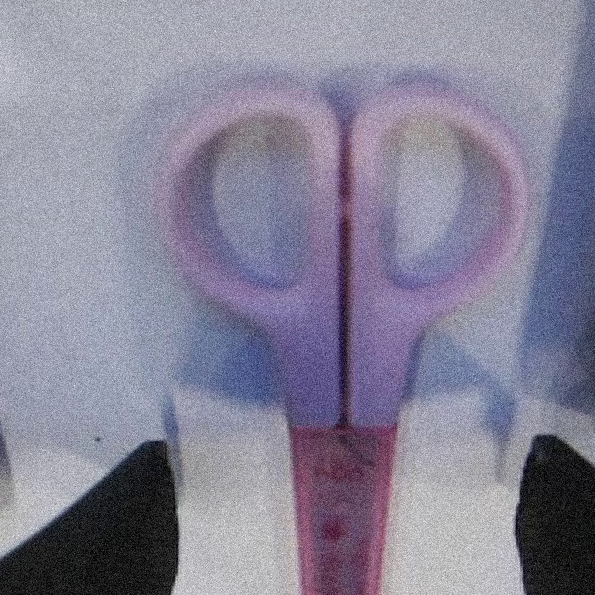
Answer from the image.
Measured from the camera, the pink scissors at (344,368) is 11.1 cm away.
